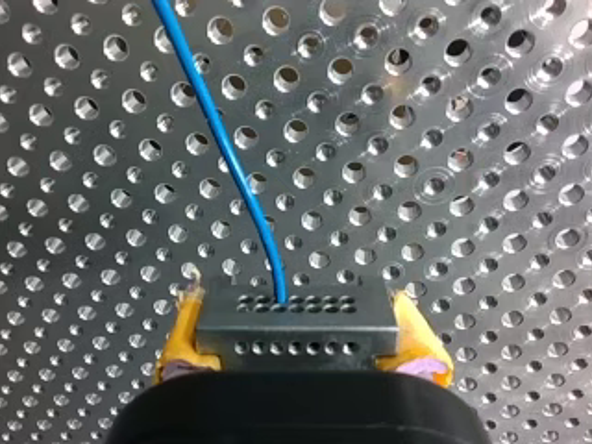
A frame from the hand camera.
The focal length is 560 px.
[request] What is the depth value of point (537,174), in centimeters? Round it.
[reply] 22 cm
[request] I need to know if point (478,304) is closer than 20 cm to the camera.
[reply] no
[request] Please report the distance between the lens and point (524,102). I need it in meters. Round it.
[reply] 0.20 m
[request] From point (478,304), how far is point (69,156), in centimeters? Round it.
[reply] 19 cm
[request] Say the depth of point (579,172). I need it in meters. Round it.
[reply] 0.21 m
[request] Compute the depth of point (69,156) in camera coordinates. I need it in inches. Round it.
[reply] 9 in
